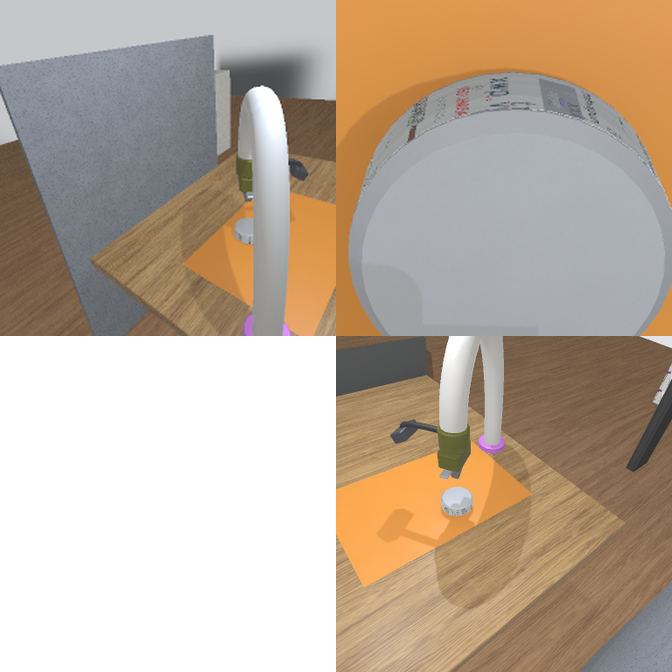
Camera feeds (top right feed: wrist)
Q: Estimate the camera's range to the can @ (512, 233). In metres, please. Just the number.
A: 0.192
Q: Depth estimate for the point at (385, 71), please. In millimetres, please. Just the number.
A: 209
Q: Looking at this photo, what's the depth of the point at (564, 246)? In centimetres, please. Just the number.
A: 19.4
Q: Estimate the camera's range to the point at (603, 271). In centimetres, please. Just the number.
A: 19.7
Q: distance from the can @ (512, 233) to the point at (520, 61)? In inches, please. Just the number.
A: 1.9
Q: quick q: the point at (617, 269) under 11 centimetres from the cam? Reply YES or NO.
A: NO
